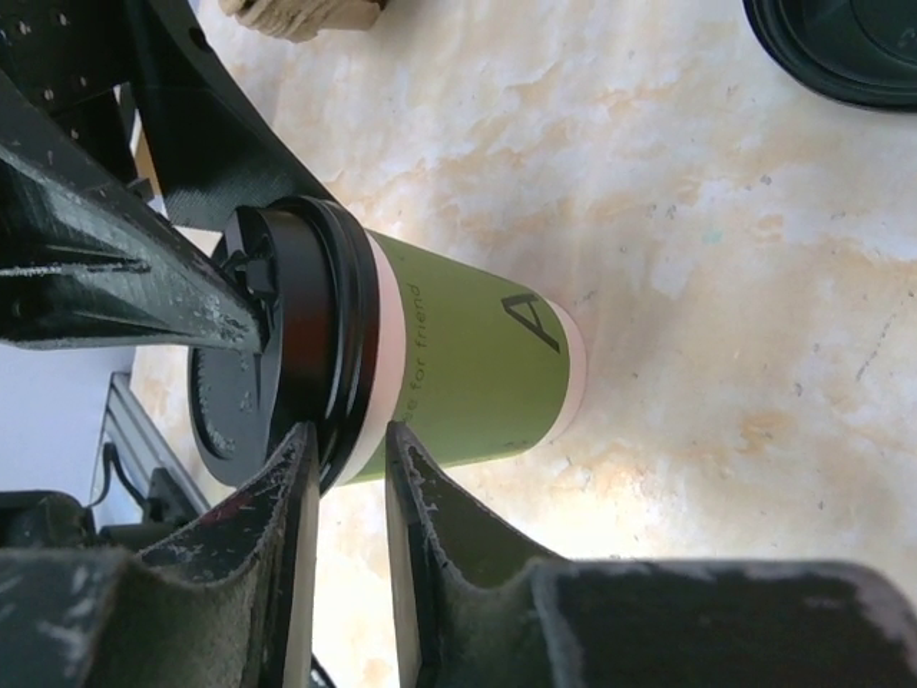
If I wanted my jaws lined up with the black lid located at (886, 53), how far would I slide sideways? right by 12.7 cm
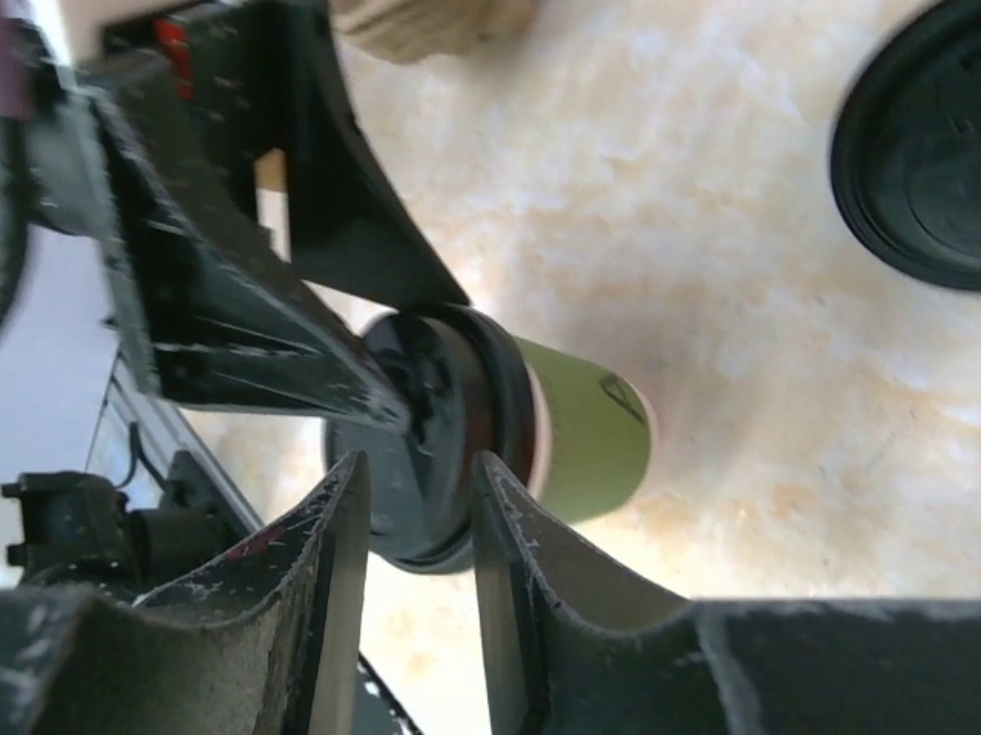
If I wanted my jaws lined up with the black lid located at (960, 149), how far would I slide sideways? right by 16.4 cm
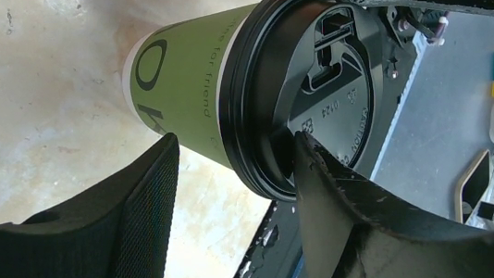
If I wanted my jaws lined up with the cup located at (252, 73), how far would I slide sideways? right by 0.6 cm
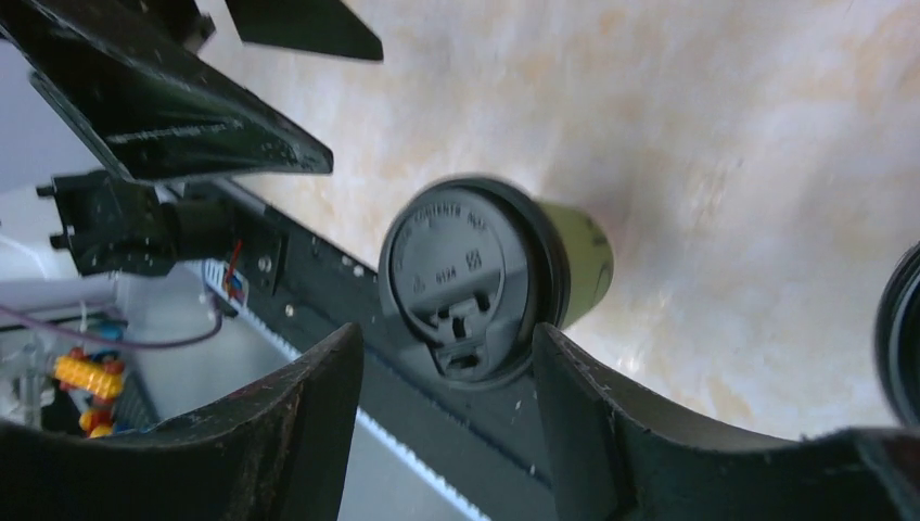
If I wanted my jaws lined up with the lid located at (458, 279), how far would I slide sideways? right by 0.3 cm
